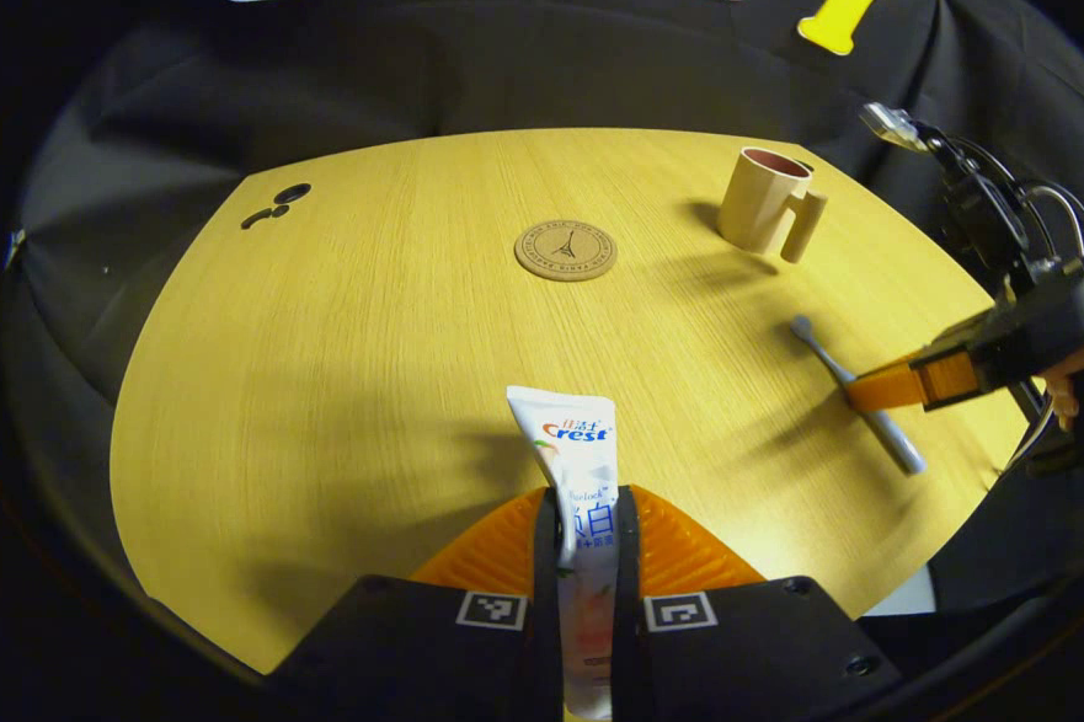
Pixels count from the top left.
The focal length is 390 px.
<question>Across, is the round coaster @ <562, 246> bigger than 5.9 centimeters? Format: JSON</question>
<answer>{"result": true}</answer>
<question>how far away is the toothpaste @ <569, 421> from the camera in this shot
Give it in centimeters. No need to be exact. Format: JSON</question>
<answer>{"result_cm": 14}</answer>
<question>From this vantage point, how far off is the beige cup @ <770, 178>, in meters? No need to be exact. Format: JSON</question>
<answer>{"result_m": 0.31}</answer>
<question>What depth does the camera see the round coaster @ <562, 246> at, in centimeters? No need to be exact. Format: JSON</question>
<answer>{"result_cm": 34}</answer>
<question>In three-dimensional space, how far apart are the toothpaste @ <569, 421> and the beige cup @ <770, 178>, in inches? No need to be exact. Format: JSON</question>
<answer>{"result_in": 12}</answer>
